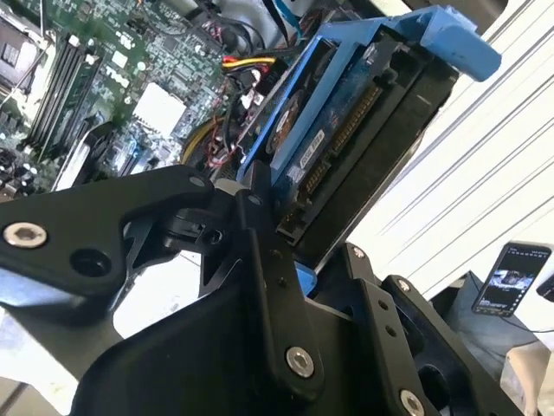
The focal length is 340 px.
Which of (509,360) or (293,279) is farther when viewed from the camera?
(509,360)

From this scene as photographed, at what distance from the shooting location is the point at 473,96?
37.1 centimetres

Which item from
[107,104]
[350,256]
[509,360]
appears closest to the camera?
[350,256]

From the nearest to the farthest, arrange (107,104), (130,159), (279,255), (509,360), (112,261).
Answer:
(112,261) < (279,255) < (107,104) < (130,159) < (509,360)

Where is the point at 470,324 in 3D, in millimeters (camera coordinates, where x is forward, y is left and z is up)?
(823, -471, -284)

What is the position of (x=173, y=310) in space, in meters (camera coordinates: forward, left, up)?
(0.318, 0.096, -0.096)

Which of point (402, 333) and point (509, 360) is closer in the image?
point (402, 333)

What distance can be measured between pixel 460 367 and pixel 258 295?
57 mm

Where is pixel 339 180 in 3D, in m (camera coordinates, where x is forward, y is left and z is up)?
(0.114, -0.021, 0.009)

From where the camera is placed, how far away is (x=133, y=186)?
8.9 cm

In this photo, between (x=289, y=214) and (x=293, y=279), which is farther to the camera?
(x=289, y=214)

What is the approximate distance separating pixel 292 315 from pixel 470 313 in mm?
898

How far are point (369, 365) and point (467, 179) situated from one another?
406 mm

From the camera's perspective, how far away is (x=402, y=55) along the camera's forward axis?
101 millimetres

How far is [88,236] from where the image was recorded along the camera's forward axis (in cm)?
6.9

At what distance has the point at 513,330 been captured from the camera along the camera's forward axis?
2.514ft

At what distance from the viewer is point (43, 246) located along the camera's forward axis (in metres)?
0.062

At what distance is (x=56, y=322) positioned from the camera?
2.44 inches

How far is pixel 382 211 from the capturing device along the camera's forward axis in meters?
0.442

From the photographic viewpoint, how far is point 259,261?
8.3 cm

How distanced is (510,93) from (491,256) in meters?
0.321

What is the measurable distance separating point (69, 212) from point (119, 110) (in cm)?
35.5

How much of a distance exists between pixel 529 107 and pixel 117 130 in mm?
462
